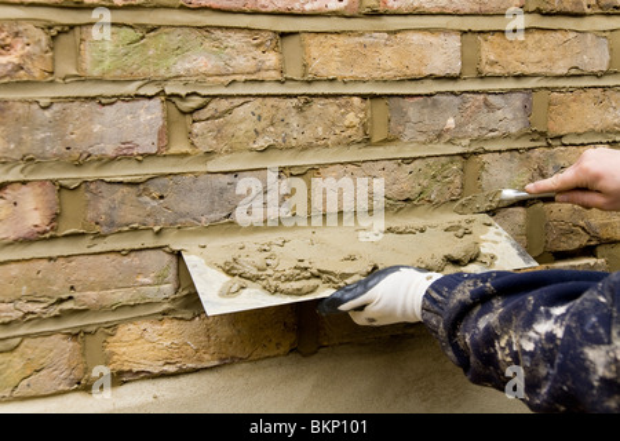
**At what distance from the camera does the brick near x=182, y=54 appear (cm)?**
Looks like 87.3 centimeters.

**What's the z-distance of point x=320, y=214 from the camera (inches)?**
I'd estimate 37.3 inches.

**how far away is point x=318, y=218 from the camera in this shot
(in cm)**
I'd estimate 94.9 centimeters.

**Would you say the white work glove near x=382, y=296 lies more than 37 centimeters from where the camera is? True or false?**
true

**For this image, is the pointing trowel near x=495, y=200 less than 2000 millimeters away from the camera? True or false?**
true

